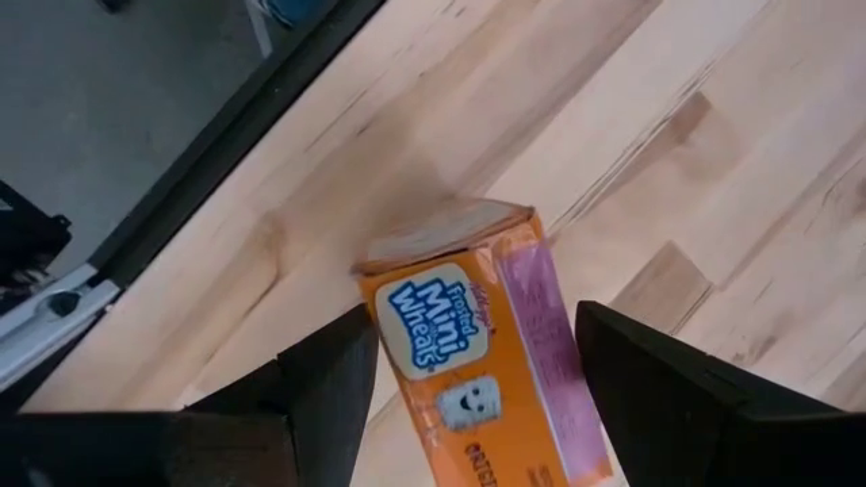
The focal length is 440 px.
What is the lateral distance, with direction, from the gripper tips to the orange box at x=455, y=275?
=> Left 0.7 cm
